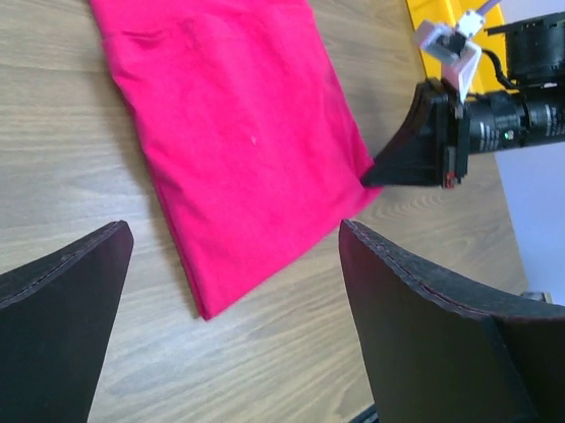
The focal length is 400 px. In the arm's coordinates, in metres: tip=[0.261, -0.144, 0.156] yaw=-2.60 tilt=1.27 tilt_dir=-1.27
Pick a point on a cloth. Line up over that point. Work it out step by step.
Cloth: pixel (258, 158)
Spot straight below the gripper: (106, 264)
Offset right in the image ≈ 0.117 m
Offset up in the image ≈ 0.095 m
Image right, in the arm's axes = (cos(yaw), sin(yaw)) = (cos(-2.60), sin(-2.60)) = (-0.857, -0.516)
Image up, in the arm's axes = (-sin(yaw), cos(yaw)) = (0.516, -0.857)
Move = offset right × image right + offset up × image up = 0.117 × (-0.857, -0.516) + 0.095 × (0.516, -0.857) = (-0.051, -0.142) m
New position = tip + move = (0.261, -0.144) + (-0.051, -0.142) = (0.210, -0.286) m
Distance to move = √((-0.051)² + (-0.142)²) = 0.151 m
Lined up to begin with (within 0.02 m)? 0.151 ≥ 0.02, so no
